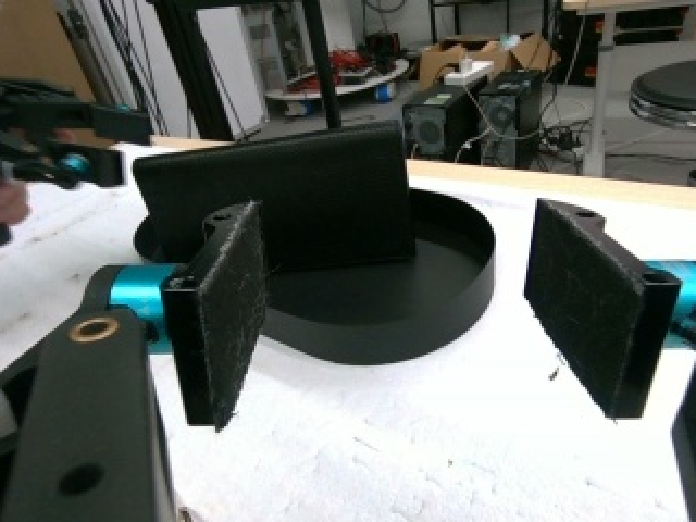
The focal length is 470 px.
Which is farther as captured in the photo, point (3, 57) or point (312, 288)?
point (3, 57)

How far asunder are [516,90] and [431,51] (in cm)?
116.4

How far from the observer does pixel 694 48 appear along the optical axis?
1444 millimetres

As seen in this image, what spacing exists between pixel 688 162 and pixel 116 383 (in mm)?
2077

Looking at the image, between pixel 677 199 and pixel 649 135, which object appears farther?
pixel 649 135

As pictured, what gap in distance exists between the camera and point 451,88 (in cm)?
167.6

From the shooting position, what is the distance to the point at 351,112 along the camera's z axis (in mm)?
2828

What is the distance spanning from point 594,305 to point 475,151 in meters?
1.73

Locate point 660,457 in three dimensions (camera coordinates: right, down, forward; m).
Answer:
(0.129, 0.081, 0.191)

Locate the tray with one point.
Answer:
(442,292)

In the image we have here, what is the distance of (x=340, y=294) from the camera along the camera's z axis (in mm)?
320

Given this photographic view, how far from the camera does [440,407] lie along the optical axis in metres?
0.23

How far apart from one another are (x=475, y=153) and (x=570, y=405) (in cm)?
160.3

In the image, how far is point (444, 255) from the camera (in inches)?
13.13

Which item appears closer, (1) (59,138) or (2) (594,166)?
(1) (59,138)

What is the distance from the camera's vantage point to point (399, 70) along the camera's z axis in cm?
299.6

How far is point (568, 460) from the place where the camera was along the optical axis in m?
0.20

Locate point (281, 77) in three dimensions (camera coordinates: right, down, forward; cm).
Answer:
(-41.7, -116.5, 300.1)
